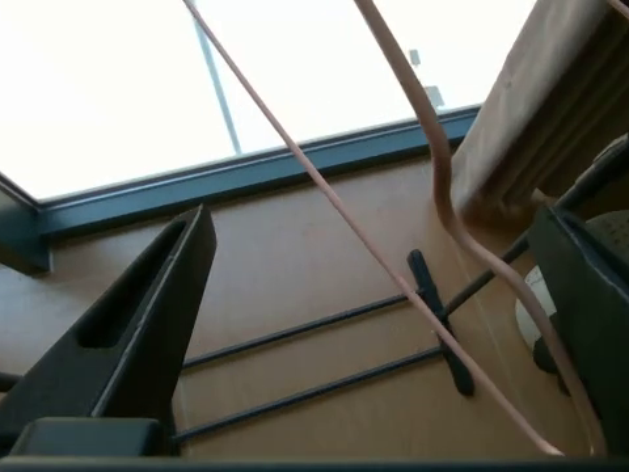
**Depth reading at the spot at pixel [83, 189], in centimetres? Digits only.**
134.0

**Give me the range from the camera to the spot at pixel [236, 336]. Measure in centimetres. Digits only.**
116.2

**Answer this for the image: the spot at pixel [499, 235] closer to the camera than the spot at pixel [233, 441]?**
No.

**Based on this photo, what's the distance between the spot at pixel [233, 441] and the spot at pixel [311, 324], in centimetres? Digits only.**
33.9

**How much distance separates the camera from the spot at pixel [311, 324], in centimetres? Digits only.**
115.4

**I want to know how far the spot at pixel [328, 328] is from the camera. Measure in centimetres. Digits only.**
115.8

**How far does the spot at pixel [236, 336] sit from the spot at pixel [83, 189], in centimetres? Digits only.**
66.8

